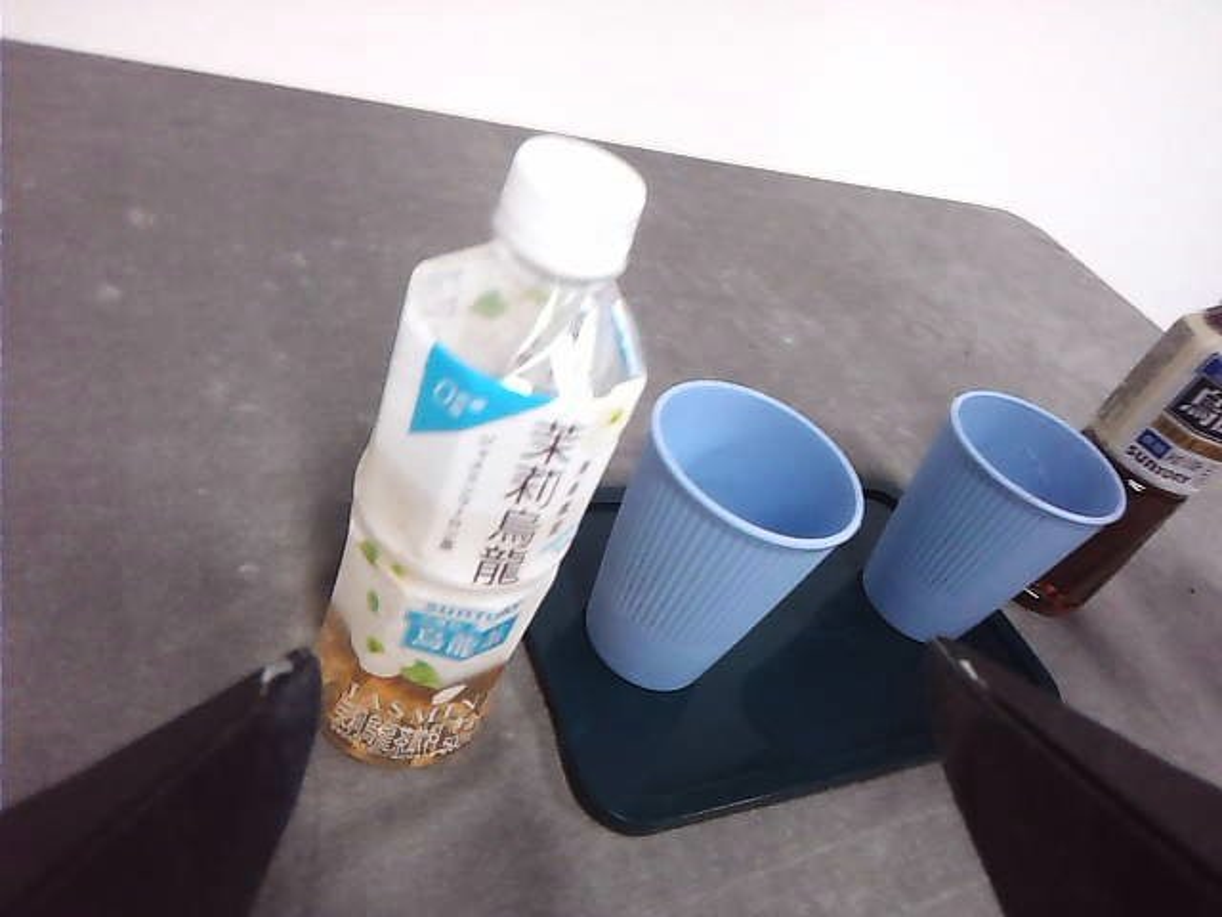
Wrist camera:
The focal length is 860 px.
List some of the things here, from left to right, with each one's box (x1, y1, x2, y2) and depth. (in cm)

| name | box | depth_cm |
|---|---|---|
| white labeled plastic bottle | [319, 136, 645, 766] | 19.4 |
| black tray | [527, 489, 1058, 835] | 39.0 |
| blue plastic cup | [586, 380, 863, 692] | 36.2 |
| blue plastic cup | [863, 392, 1127, 642] | 36.5 |
| brown tea bottle | [1016, 306, 1222, 615] | 42.7 |

